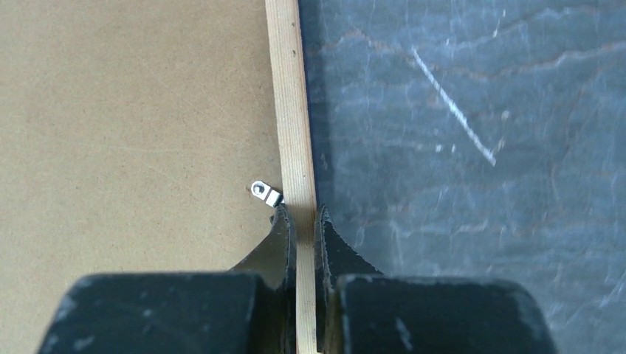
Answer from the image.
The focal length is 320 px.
| the surface at column 390, row 268 z-depth (cm) | 16.3 |
| the surface at column 496, row 195 range from camera (cm) | 15.6 |
| the surface at column 345, row 141 depth (from camera) (cm) | 16.1 |
| the surface at column 162, row 103 z-depth (cm) | 16.6 |
| Euclidean the surface at column 345, row 141–the surface at column 390, row 268 (cm) | 6.9 |
| the surface at column 209, row 240 distance from viewpoint (cm) | 16.7 |
| the surface at column 139, row 173 distance from lens (cm) | 16.9 |
| camera depth of the surface at column 412, row 254 (cm) | 16.1 |
